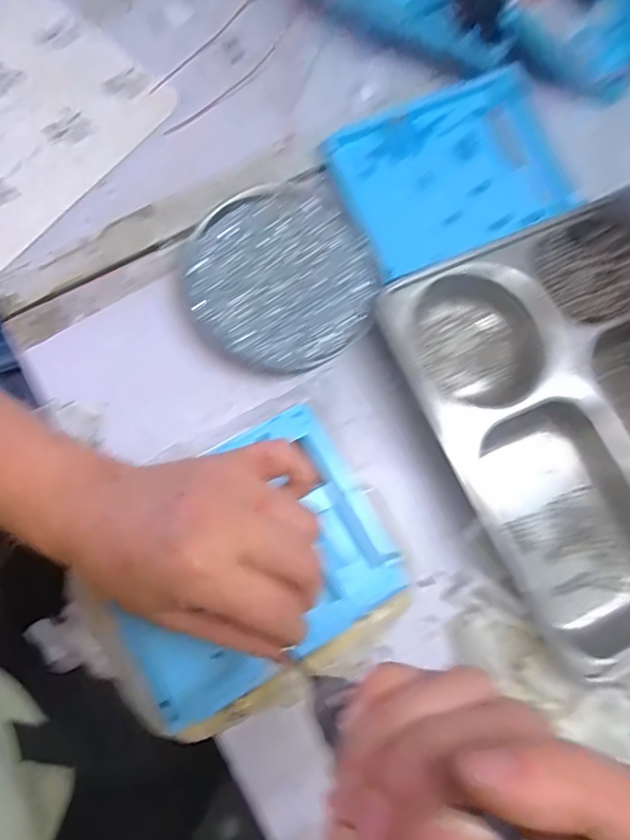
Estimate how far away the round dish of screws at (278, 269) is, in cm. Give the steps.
Endpoints: (178, 280), (380, 280)
True size ≈ 14.6 cm
Size in the image = 380 - 178 = 202 px
Focal length ≈ 570 px
Depth = focal length · true size / size in the image = 570 · 14.6 / 202 = 41.2 cm
